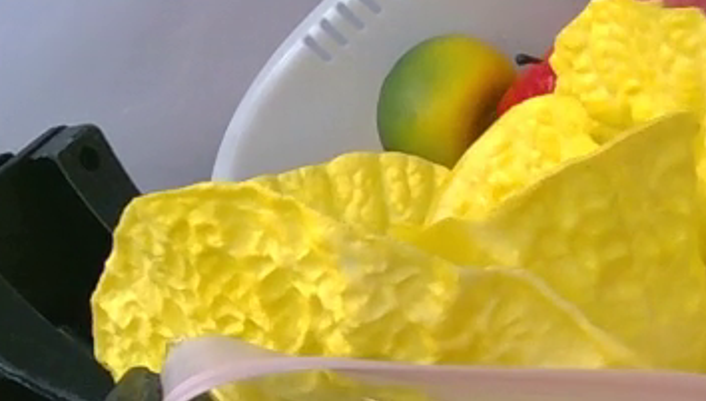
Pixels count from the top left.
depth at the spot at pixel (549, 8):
47.0 centimetres
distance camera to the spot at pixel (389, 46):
46.9 centimetres
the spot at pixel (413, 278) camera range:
14.5 centimetres
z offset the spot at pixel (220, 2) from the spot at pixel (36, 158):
45.7 centimetres
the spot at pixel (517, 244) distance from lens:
15.3 centimetres
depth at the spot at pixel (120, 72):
68.4 centimetres
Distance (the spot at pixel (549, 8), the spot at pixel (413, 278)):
35.3 centimetres
